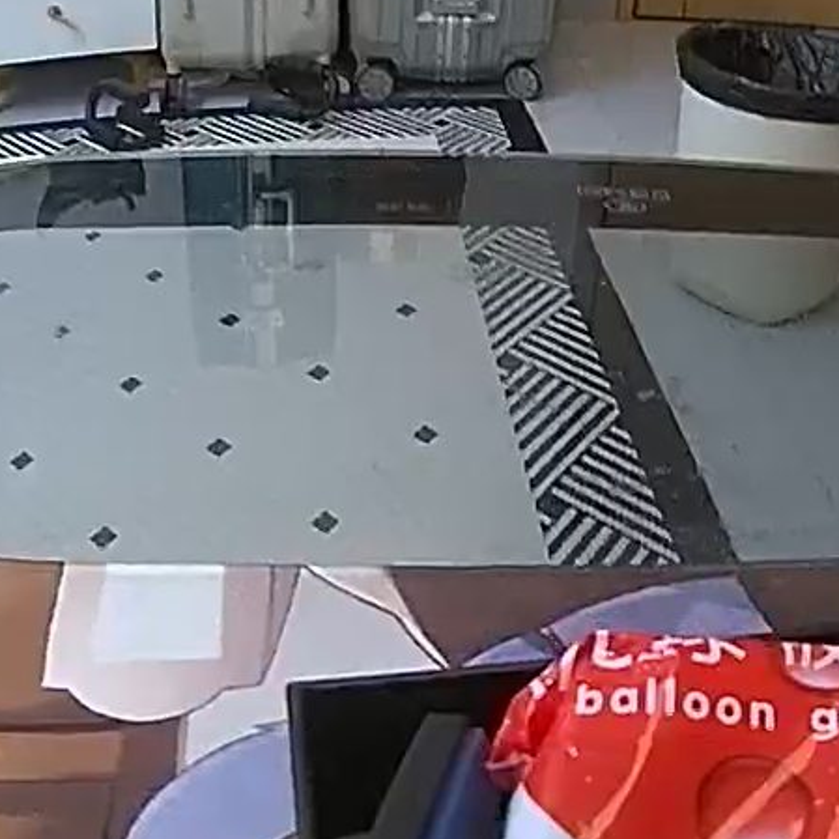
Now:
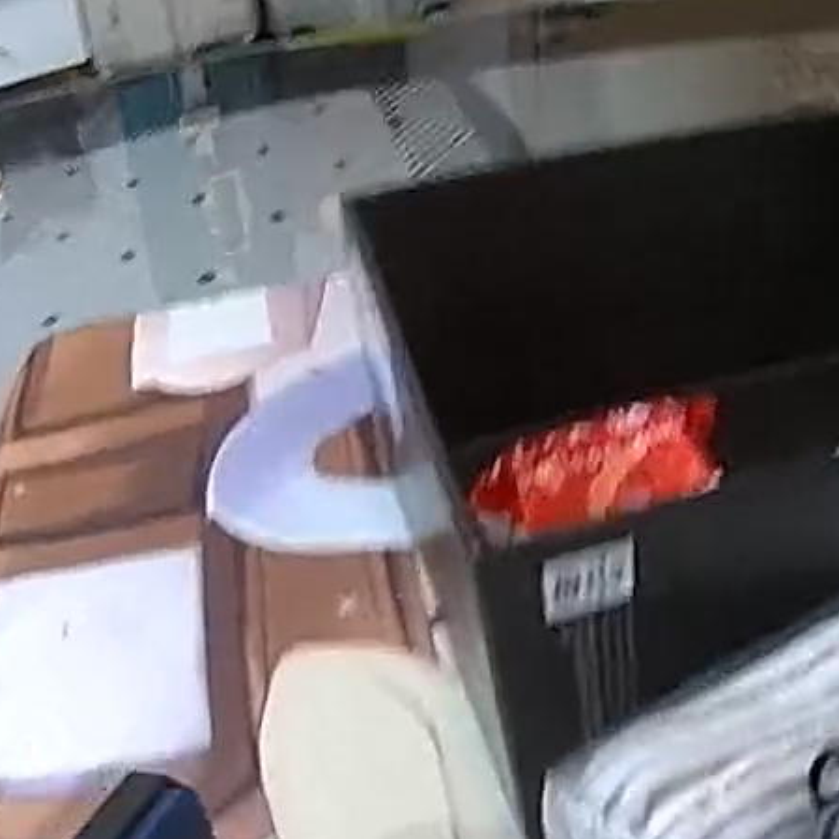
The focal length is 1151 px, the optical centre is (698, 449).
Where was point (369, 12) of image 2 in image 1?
[452, 54]
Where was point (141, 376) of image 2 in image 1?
[53, 675]
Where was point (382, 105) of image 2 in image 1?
[420, 272]
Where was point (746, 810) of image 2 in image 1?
out of view
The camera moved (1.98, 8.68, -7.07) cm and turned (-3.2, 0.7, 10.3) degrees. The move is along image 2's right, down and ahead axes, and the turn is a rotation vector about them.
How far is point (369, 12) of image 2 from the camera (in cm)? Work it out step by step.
Same point in image 1: (452, 54)
Lens distortion: too large to triangulate
Depth by eye ≈ 176.4 cm
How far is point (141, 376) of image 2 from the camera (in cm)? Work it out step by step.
Same point in image 1: (53, 675)
Lens distortion: too large to triangulate
Depth by eye ≈ 30.8 cm
